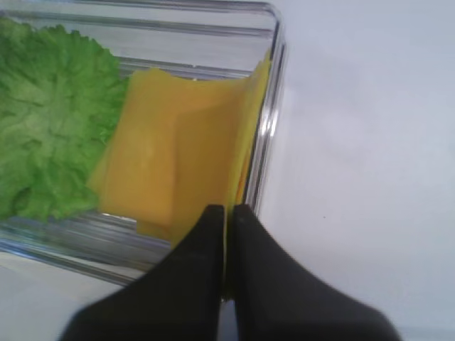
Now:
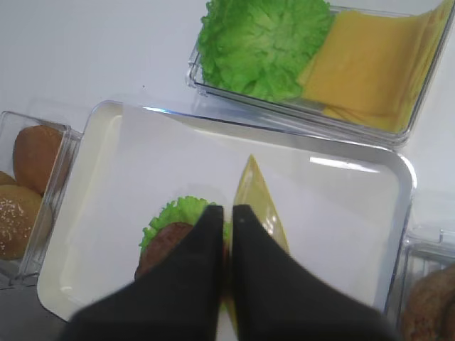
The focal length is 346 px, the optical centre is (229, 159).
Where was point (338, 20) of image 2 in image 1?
[134, 84]
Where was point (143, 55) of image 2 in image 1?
out of view
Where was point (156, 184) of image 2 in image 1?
out of view
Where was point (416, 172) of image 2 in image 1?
hidden
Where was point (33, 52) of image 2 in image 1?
out of view
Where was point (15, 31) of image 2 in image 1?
out of view
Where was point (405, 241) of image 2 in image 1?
out of view
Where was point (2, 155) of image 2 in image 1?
out of view
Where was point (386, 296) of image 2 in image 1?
out of view
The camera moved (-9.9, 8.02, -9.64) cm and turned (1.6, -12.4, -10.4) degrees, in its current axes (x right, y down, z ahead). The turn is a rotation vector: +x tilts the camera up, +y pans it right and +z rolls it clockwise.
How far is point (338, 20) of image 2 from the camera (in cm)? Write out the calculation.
In image 1: (134, 84)
Lens distortion: small
Without the rotation = (134, 84) rotated by (-1.6, 12.4, 10.4) degrees = (225, 87)
Parallax in x = 225 - 338 = -113 px
Pixels from centre = 225 - 229 = -4 px
Depth = (focal length × move right - pixels from centre × move ahead) / parallax = (346 × (-9.9) - (-4) × (-9.64)) / (-113) = (-3425.4 - 38.56) / (-113) = -3463.96 / (-113) = 30.7 cm
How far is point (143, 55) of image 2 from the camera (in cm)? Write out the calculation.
In image 1: out of view, so can't triangulate
Depth ≈ 44.3 cm
